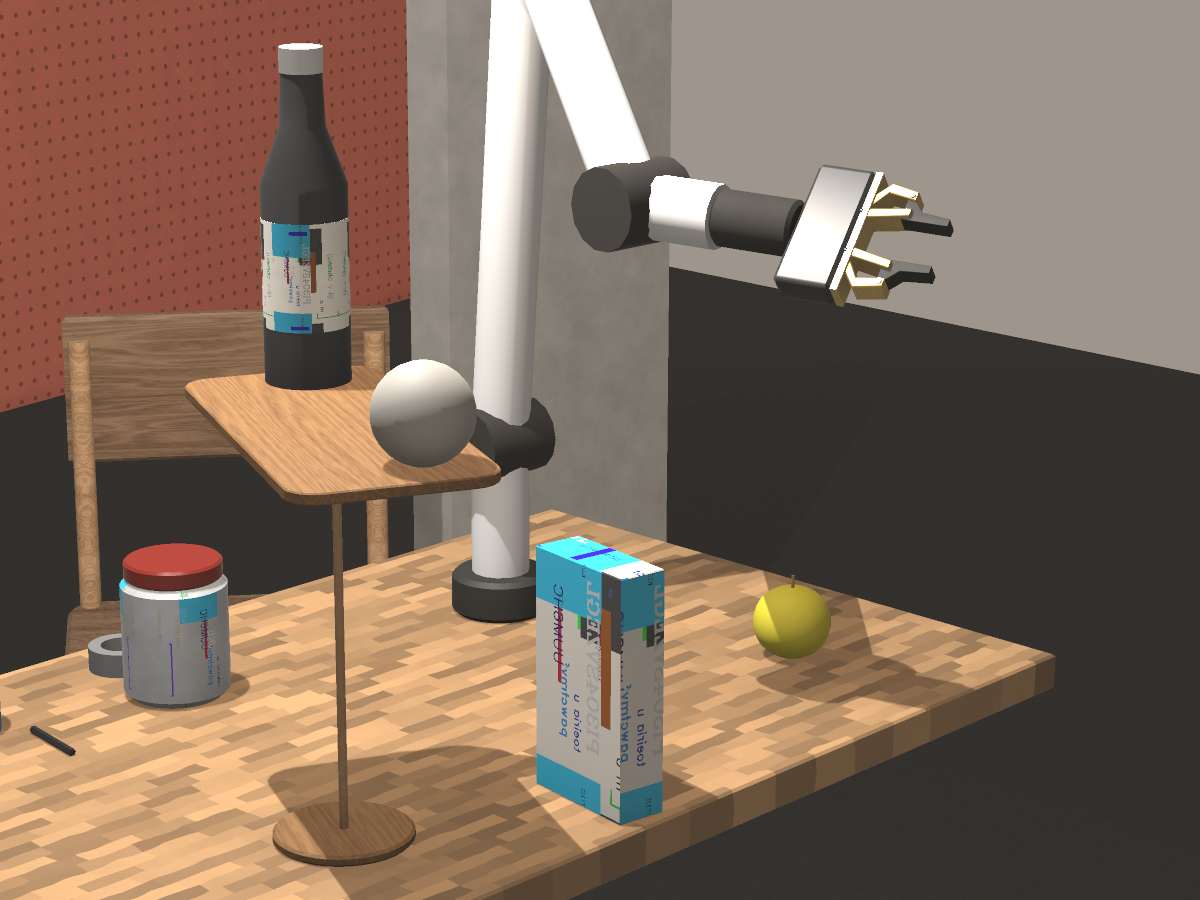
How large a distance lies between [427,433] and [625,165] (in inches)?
16.23

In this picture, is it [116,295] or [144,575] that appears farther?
[116,295]

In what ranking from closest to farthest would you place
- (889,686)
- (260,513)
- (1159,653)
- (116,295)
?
(889,686), (1159,653), (260,513), (116,295)

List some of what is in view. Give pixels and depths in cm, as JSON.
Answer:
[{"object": "bottle", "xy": [304, 236], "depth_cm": 194.9}]

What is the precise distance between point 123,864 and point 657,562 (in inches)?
29.42

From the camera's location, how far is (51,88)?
21.189 ft

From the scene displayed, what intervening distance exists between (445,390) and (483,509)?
629mm

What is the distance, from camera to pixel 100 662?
7.458 ft

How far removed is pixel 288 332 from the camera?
196.9cm

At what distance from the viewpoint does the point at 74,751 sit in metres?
2.118

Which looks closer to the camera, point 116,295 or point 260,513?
point 260,513

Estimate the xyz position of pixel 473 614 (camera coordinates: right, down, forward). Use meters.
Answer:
(-0.105, 0.137, 2.401)

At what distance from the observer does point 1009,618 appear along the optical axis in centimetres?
517.6

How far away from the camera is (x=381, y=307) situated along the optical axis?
3776 millimetres

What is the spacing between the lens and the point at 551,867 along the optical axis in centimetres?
193.3

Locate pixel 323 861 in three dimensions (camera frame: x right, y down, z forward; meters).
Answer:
(-0.184, 0.274, 1.929)

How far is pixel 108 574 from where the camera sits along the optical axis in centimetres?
539.6

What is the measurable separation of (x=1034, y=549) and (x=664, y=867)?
1659 millimetres
